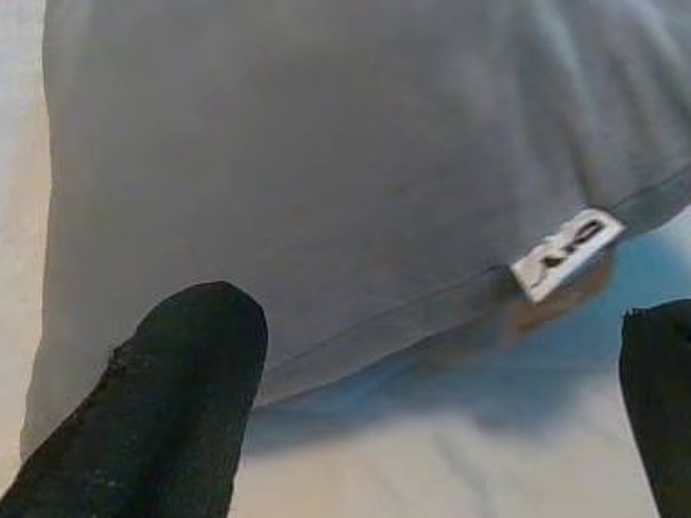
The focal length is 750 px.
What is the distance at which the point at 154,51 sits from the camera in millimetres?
239

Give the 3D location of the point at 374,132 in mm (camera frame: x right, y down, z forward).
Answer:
(8, -34, 203)

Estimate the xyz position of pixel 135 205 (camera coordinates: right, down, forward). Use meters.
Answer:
(-0.063, -0.016, 0.229)

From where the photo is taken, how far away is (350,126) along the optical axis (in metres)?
0.205

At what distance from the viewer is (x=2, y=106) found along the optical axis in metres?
0.437

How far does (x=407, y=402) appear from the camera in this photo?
11.03 inches

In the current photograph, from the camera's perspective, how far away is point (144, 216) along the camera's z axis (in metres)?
0.227

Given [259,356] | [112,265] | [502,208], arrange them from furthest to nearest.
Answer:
[112,265] → [502,208] → [259,356]

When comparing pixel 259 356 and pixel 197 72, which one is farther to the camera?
pixel 197 72

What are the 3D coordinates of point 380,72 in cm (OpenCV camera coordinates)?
(0.9, -5.0, 20.3)

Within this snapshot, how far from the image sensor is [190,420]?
7.1cm

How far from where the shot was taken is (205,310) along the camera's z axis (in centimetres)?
9.2

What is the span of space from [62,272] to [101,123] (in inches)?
1.98

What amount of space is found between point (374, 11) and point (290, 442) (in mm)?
157

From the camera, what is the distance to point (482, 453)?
26.6cm

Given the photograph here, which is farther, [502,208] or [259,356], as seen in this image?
[502,208]

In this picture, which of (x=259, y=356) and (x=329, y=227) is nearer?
(x=259, y=356)

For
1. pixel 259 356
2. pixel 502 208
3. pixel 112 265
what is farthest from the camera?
pixel 112 265

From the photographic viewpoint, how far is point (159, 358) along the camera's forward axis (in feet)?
0.262

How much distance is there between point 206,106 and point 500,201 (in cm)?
9.1

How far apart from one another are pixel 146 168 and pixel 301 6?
67mm

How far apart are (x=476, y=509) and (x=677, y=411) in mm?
184

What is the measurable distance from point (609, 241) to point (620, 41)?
0.172 feet
